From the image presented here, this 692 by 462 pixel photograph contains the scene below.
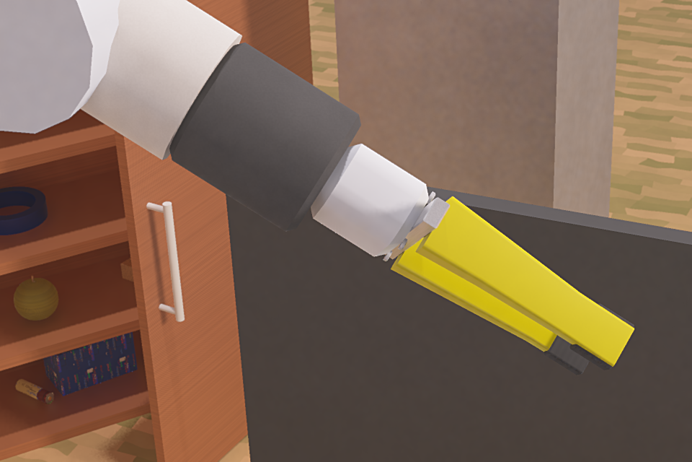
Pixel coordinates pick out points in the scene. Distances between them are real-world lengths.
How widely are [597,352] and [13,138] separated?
5.051ft

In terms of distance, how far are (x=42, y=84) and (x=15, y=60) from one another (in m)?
0.013

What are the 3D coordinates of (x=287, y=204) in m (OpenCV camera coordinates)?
(-0.022, -0.010, 0.559)

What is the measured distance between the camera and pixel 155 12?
1.813 feet

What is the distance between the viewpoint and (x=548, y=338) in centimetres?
60.0

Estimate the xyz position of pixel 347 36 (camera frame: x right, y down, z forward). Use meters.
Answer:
(0.002, -0.237, 1.791)

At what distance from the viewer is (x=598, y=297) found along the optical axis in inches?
46.39

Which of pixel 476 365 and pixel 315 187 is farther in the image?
pixel 476 365

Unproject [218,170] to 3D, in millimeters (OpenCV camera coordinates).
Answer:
(-49, -23, 561)

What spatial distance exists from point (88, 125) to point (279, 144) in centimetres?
150.5

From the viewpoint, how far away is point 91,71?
21.07 inches

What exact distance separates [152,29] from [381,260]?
0.722 m

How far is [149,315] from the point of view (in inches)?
73.57

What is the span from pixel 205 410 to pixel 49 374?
1.135ft

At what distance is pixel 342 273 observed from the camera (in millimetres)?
1281

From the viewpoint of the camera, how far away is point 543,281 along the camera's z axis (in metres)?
0.557

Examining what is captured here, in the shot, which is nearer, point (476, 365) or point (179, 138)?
point (179, 138)

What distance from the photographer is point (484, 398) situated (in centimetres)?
127.6

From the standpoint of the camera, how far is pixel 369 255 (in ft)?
4.132

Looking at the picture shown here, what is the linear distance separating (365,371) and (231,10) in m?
0.706
